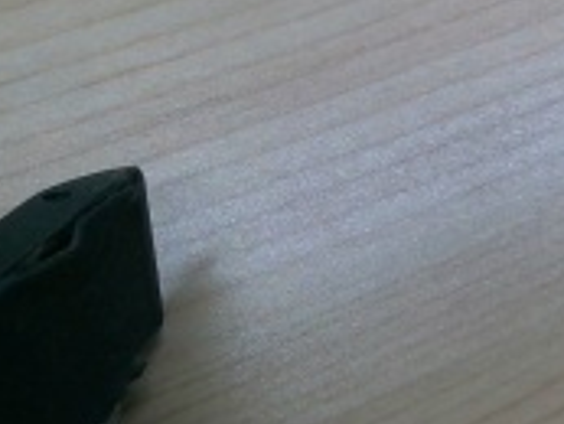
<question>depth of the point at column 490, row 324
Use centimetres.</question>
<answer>9.6cm</answer>
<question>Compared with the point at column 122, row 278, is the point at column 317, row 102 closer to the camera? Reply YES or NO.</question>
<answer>NO</answer>
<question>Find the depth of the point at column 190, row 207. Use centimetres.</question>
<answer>11.0cm</answer>
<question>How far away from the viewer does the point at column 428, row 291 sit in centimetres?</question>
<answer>9.9cm</answer>
